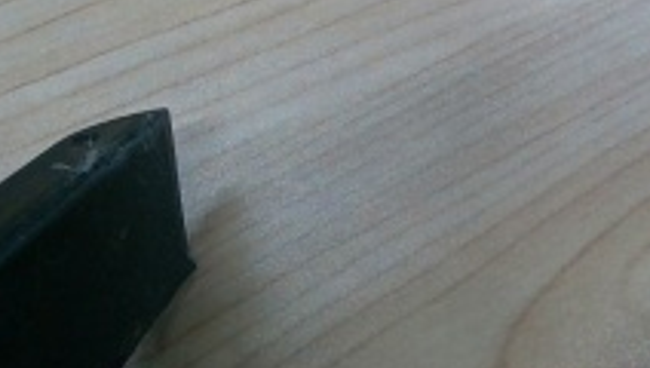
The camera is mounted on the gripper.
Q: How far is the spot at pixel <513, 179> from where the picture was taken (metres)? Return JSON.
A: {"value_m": 0.097}
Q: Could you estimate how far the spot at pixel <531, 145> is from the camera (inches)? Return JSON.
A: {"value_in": 3.9}
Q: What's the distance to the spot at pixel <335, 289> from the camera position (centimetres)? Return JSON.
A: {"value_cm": 9.6}
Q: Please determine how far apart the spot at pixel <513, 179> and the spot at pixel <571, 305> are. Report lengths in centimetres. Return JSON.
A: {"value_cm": 2.0}
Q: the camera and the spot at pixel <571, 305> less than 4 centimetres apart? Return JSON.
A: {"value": false}
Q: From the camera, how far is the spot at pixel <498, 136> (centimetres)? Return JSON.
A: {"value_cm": 10.0}
